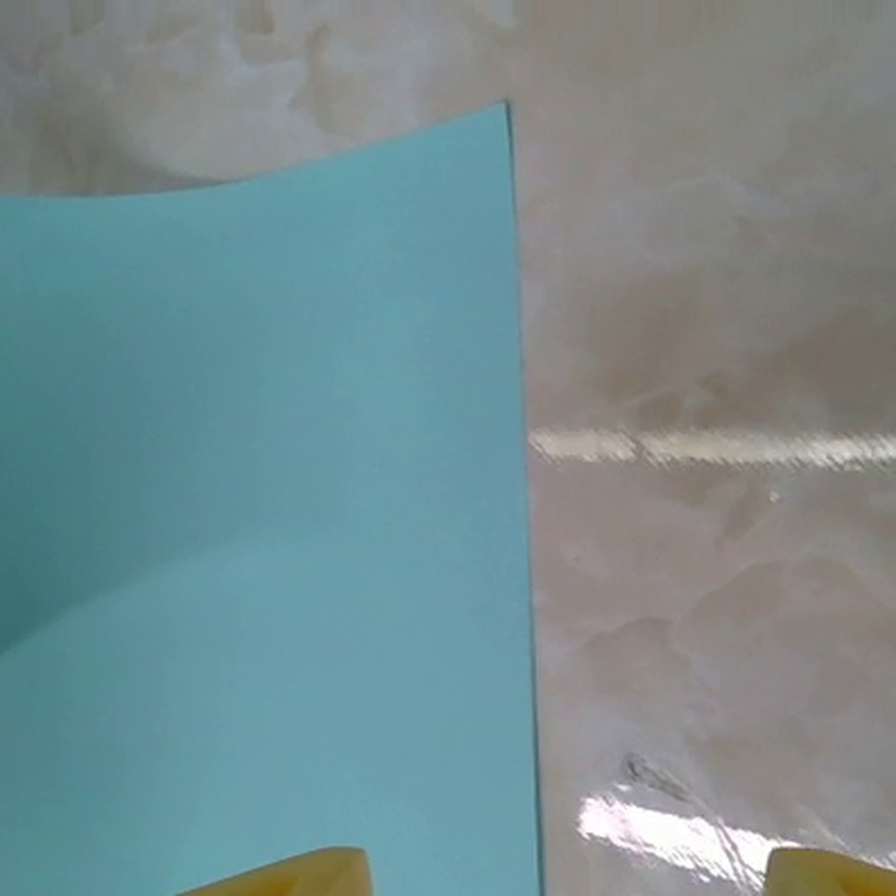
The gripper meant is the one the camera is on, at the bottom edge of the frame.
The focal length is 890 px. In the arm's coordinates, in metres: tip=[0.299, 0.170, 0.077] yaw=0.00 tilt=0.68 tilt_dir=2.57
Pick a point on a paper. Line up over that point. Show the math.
Paper: at (184, 498)
Where the gripper would land: (796, 725)
Error right in the picture ≈ -0.170 m
Error up in the picture ≈ 0.034 m
Picture right, in the arm's axes = (cos(yaw), sin(yaw)) = (cos(0.00), sin(0.00)) = (1.000, 0.000)
Picture up, in the arm's axes = (-sin(yaw), cos(yaw)) = (0.000, 1.000)
Move = error right × picture right + error up × picture up = -0.170 × (1.000, 0.000) + 0.034 × (0.000, 1.000) = (-0.170, 0.034) m
Goal = tip + move = (0.299, 0.170) + (-0.170, 0.034) = (0.129, 0.204) m
Length of the move = √((-0.170)² + 0.034²) = 0.173 m
Lined up before the move (within 0.02 m)? 0.173 ≥ 0.02, so no
